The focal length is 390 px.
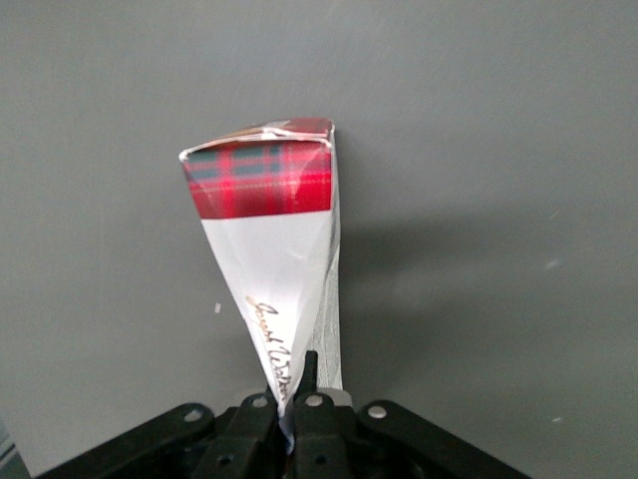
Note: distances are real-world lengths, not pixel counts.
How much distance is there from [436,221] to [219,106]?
0.449 feet

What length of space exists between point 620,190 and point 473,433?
0.181 metres

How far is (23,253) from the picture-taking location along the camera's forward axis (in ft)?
0.803

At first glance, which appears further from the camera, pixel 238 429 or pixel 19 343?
pixel 19 343

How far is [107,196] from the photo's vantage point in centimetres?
23.0

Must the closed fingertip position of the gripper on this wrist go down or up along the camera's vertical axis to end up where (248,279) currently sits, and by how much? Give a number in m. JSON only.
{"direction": "up", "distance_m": 0.041}

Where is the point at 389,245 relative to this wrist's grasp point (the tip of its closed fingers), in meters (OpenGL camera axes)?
(0.052, 0.052, -0.066)

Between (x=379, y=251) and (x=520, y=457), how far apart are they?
18.6 centimetres

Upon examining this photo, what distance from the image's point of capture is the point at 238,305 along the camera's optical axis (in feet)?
0.409

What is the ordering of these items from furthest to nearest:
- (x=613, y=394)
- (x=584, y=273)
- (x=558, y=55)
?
(x=613, y=394), (x=584, y=273), (x=558, y=55)

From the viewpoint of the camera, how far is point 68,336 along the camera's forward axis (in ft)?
0.860

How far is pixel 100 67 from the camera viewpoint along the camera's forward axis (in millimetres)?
207

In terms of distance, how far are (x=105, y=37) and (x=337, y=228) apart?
160 millimetres

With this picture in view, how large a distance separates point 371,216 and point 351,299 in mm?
55

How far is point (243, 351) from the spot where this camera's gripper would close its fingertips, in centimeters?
10.3

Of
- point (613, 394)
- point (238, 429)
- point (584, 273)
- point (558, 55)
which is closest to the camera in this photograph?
point (238, 429)

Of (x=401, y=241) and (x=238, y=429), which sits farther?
(x=401, y=241)

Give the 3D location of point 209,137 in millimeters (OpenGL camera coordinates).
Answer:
(-63, 60, -215)

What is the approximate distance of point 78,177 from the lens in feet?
0.746

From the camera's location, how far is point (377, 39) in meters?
0.196

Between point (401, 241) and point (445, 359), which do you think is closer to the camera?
point (401, 241)

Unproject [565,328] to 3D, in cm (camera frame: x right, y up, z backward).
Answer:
(15.2, -5.2, -24.0)

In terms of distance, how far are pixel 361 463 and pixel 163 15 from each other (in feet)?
0.726

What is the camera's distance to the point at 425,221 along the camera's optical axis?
0.732ft

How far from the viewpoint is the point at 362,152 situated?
21.3cm

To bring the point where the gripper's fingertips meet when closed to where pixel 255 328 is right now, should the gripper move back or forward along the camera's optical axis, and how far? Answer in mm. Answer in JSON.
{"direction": "back", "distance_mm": 40}

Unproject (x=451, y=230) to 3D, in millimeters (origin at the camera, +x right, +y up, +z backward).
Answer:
(75, 9, -224)
